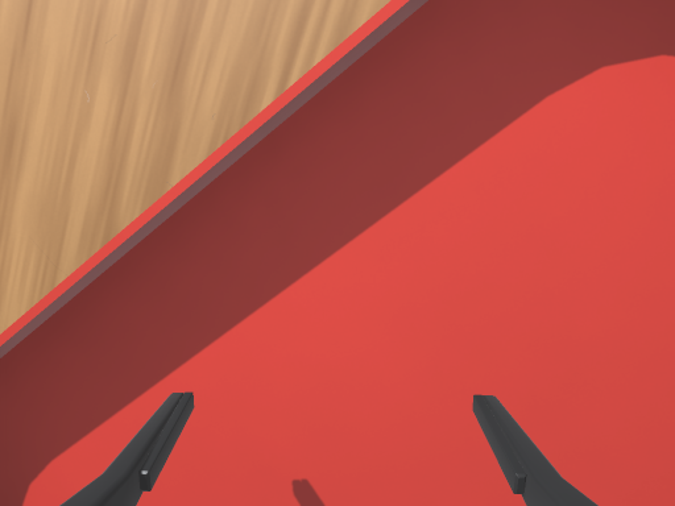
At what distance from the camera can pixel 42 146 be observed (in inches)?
5.78

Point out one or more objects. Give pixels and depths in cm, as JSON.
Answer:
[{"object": "tray", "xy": [389, 280], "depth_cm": 14.5}]

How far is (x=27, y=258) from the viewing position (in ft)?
0.514

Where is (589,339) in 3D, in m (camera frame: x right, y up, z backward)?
(0.076, -0.026, -0.144)

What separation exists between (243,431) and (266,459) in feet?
0.043

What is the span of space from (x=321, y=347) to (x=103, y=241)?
0.077m

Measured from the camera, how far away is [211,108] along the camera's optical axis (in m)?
0.140

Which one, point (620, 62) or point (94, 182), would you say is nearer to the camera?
point (620, 62)

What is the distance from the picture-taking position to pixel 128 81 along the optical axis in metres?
0.140

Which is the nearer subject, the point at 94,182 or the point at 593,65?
the point at 593,65

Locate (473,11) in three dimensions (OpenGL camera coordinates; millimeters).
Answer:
(35, 63, -124)

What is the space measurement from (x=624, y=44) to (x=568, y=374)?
0.311 feet

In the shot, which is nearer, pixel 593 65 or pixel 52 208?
pixel 593 65

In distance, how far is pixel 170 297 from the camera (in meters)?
0.152

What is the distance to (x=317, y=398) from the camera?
157 mm

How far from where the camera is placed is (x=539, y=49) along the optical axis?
12.5 centimetres

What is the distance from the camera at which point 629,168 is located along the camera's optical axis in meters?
0.131

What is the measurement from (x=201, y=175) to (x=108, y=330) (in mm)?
71
